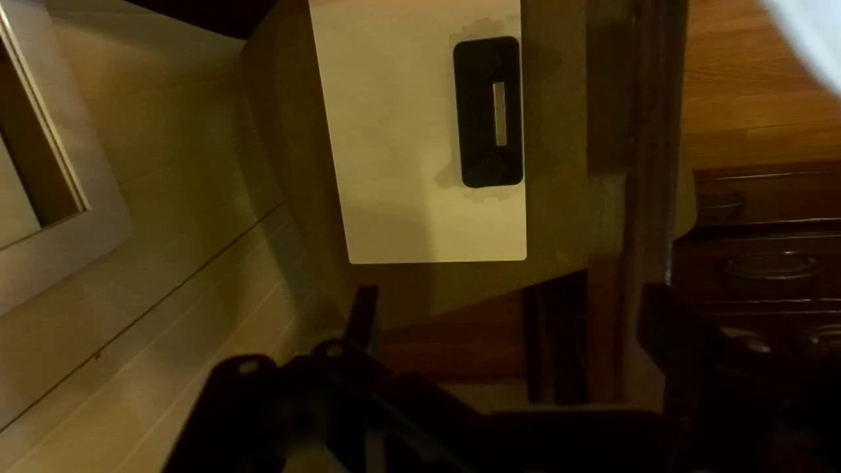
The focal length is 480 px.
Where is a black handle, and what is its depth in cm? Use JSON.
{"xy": [477, 118], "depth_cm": 45.4}
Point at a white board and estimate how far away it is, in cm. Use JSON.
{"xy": [401, 144], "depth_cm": 48.9}
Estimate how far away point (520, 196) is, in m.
0.487
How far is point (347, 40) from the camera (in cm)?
46.3
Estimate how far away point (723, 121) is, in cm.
87.6
